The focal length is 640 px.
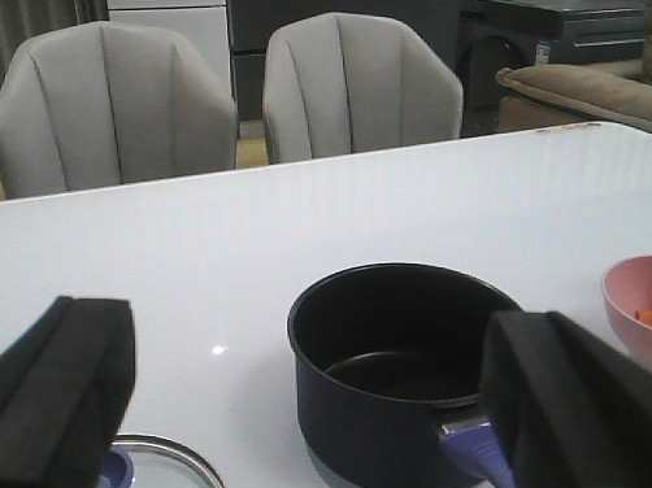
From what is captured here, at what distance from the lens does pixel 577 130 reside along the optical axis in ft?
3.738

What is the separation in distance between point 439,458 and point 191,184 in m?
0.630

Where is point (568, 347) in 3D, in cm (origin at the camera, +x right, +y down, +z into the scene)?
(3.5, 1.5, 9.6)

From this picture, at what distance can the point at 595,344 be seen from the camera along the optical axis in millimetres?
92

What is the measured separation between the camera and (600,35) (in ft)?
6.694

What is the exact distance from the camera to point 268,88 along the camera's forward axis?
1343 millimetres

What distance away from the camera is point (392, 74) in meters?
1.476

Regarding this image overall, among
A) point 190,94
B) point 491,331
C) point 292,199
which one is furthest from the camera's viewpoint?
point 190,94

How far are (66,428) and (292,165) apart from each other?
93.3cm

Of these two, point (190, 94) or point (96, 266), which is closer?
point (96, 266)

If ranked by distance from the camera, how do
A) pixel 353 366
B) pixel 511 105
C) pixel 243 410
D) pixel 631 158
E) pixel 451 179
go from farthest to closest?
pixel 511 105, pixel 631 158, pixel 451 179, pixel 353 366, pixel 243 410

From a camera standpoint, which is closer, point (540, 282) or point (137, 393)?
point (137, 393)

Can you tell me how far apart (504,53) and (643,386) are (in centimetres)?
234.6

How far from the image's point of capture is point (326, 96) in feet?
4.771

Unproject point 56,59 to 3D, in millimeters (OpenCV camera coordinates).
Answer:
(-552, -378, 1277)

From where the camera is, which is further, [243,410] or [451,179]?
[451,179]

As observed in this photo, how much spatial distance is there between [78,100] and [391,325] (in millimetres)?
1021

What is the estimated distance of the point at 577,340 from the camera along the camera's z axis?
0.095 m

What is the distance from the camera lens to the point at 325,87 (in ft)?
4.756

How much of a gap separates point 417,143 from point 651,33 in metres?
0.950

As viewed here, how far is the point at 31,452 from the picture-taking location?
74 mm

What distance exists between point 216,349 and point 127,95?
0.938m

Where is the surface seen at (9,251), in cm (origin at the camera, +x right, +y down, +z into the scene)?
(-36.9, 0.8, 74.4)
